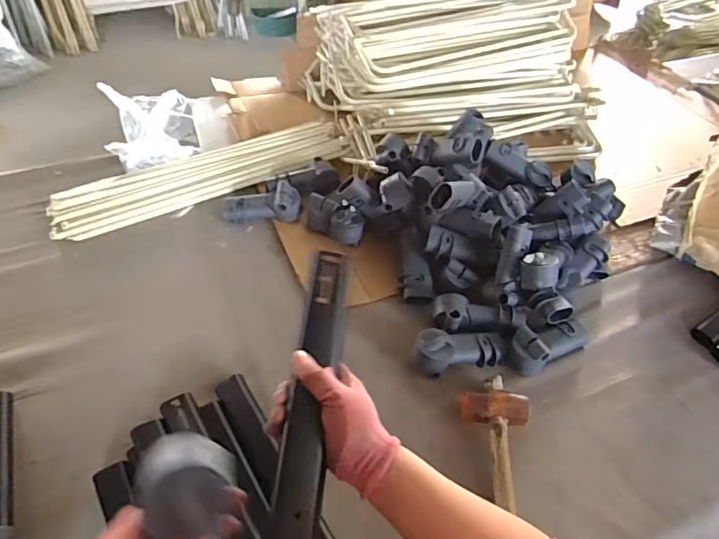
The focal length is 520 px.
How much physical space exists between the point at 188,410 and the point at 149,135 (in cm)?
68.3

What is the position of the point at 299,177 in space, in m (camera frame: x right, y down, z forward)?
(-0.132, -0.204, 1.170)

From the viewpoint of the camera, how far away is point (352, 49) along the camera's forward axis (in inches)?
50.87

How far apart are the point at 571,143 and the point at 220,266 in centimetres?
100.6

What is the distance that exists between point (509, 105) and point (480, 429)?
95.6 cm

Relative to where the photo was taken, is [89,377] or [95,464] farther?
[89,377]

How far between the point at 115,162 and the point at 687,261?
133.8 cm

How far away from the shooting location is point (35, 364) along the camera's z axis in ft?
3.017

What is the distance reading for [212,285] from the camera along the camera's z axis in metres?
1.032

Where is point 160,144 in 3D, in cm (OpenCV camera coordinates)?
(-45.1, -28.3, 121.5)

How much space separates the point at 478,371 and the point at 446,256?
22.8cm

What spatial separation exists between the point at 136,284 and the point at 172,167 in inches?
12.84

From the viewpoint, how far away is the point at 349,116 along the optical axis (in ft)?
4.423

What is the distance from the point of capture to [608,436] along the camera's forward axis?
0.821 m

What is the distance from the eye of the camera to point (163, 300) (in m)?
1.020

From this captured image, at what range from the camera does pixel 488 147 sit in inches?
46.67

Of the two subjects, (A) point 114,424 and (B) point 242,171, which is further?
(B) point 242,171

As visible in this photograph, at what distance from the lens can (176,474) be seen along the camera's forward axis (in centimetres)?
39.6

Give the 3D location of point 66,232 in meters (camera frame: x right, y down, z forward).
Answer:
(-0.602, -0.076, 1.113)

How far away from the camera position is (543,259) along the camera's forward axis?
0.931m

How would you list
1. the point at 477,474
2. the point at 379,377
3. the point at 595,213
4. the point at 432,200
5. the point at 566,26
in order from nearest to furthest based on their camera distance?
1. the point at 477,474
2. the point at 379,377
3. the point at 432,200
4. the point at 595,213
5. the point at 566,26

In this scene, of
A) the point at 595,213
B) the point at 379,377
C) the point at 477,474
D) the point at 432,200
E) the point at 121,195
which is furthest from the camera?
the point at 121,195
